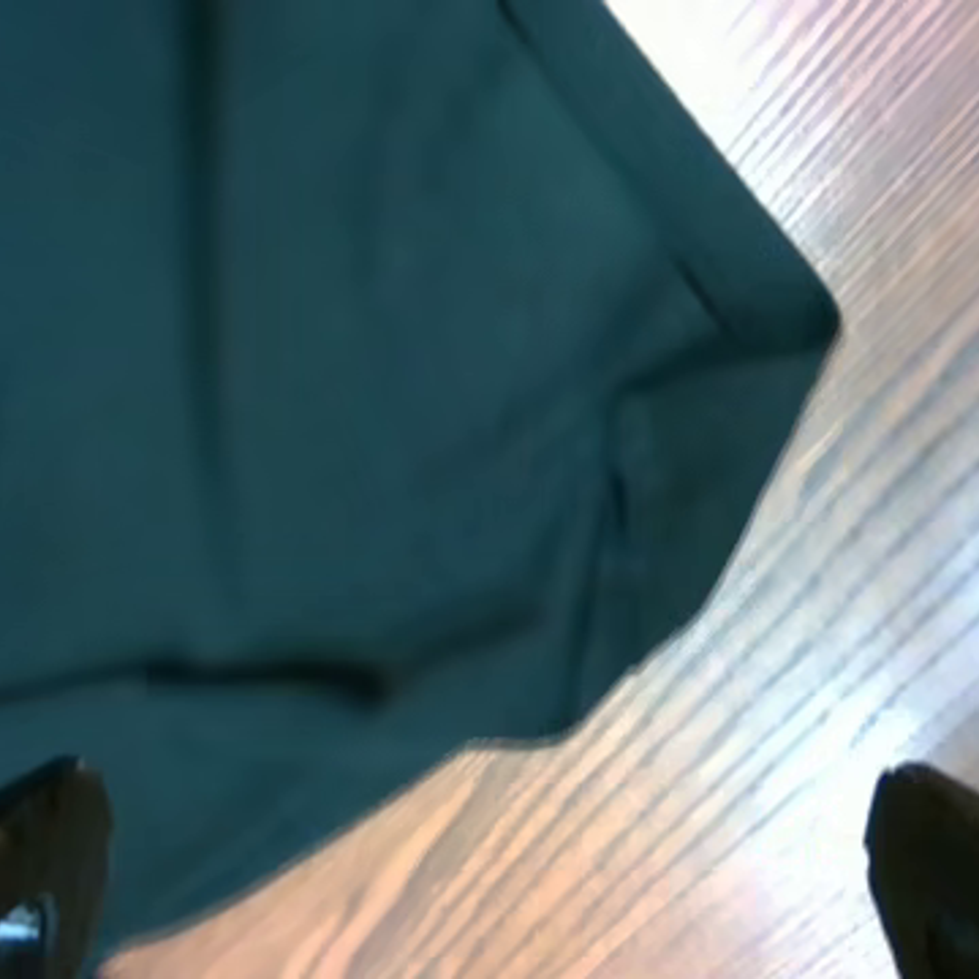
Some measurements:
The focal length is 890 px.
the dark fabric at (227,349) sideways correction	left: 8.8 cm
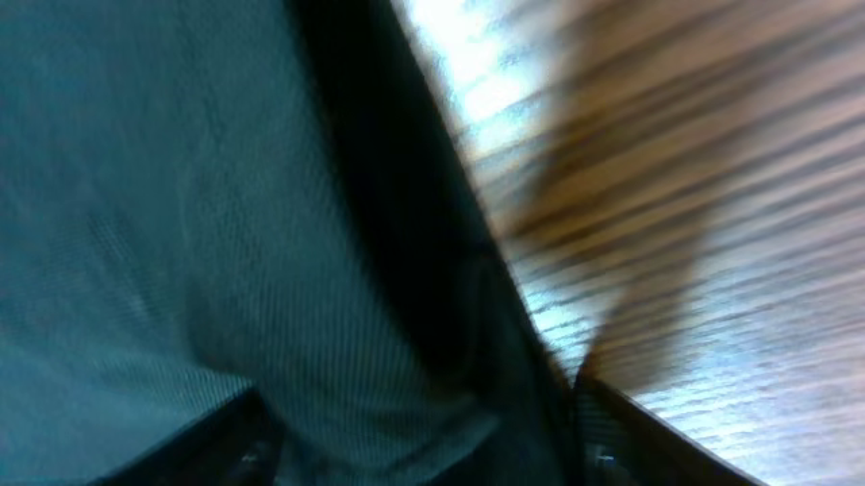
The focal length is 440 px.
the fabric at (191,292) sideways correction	left: 5.0 cm
